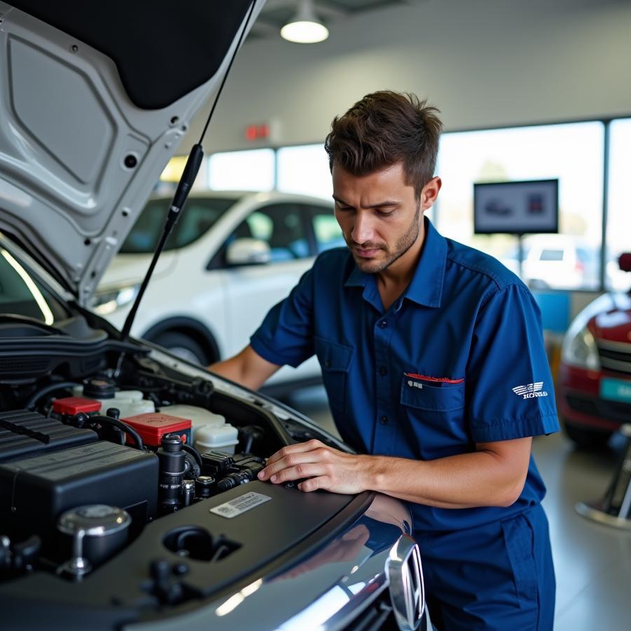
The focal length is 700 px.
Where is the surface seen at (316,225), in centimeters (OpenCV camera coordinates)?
(1, -62, 479)

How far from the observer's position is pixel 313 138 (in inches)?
334

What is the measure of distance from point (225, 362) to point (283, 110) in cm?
731

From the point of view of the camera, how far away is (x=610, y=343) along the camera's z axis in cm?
368

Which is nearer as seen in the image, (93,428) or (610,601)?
(93,428)

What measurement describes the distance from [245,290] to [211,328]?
0.34 m

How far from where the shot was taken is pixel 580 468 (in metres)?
3.87

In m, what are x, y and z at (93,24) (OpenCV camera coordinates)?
(-0.46, -0.61, 1.45)

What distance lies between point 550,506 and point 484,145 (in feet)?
16.0

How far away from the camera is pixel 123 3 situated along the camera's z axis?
1395 mm

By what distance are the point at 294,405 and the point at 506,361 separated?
356cm

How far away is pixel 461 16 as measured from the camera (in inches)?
284

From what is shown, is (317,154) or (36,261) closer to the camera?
(36,261)

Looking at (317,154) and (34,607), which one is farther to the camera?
(317,154)

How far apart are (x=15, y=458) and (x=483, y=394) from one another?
0.87m

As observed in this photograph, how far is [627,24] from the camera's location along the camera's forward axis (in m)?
6.19

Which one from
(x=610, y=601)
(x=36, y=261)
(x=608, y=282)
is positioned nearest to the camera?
(x=36, y=261)

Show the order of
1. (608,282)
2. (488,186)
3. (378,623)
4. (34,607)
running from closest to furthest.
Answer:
(34,607) → (378,623) → (488,186) → (608,282)

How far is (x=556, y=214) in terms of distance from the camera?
17.0 ft

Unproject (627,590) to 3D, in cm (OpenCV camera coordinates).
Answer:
(114, 100, 255)

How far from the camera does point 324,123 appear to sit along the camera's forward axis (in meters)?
8.34

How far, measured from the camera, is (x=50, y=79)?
1.56m

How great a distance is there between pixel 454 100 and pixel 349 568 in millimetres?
6989
